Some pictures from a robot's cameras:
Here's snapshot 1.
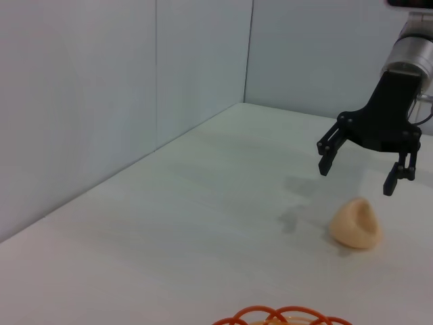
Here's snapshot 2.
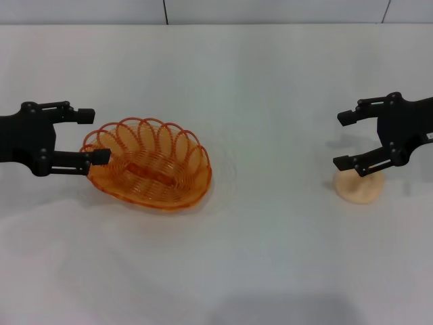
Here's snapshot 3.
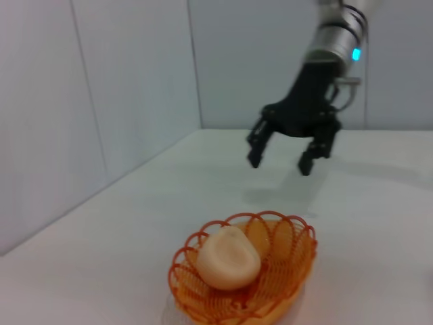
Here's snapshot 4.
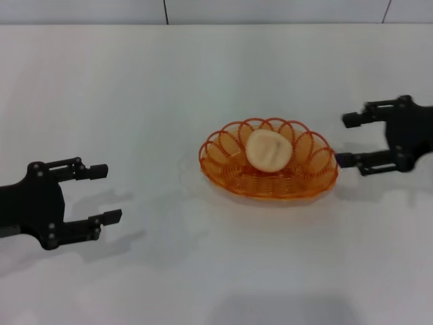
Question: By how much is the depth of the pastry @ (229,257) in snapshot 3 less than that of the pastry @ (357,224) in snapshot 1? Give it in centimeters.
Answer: 7.0

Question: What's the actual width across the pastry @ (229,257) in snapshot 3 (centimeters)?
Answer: 6.0

